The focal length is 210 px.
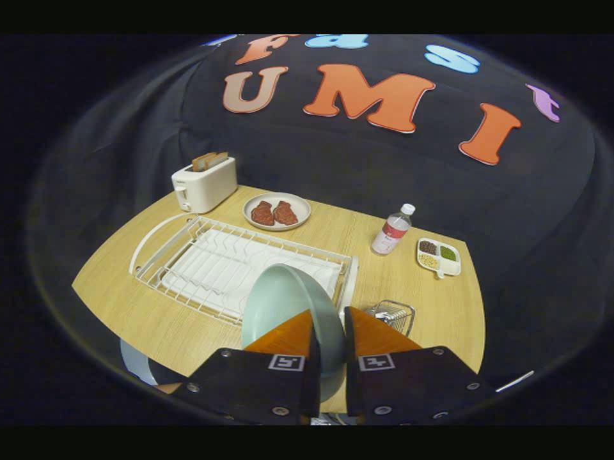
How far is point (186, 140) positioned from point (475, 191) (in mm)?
1139

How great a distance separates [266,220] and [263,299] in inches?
15.02

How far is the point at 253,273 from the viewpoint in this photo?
44.7cm

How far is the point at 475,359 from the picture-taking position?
0.298 meters

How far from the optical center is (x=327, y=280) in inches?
17.86

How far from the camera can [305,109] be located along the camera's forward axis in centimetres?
52.9

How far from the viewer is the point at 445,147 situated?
0.472 meters

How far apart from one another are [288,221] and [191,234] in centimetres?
28.0

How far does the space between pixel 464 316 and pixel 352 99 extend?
765mm

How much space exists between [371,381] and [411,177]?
0.657 metres

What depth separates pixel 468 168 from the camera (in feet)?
1.579

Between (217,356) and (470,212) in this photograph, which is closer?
(217,356)

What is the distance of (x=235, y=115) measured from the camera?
23.92 inches

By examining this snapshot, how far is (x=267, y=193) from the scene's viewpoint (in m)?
0.687

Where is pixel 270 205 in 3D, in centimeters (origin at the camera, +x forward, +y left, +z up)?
(63.2, 11.1, 8.7)

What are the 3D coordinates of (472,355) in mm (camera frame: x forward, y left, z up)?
(309, -420, -374)

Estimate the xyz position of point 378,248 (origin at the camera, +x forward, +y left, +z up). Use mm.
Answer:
(530, -190, -55)

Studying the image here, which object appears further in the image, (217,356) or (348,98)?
(348,98)

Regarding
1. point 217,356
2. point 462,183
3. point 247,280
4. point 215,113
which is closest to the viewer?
point 217,356

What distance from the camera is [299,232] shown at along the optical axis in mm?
584

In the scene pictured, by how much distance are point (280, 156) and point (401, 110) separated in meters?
0.421

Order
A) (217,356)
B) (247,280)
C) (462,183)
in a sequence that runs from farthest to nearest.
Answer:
(462,183), (247,280), (217,356)

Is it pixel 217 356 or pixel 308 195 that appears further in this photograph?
pixel 308 195
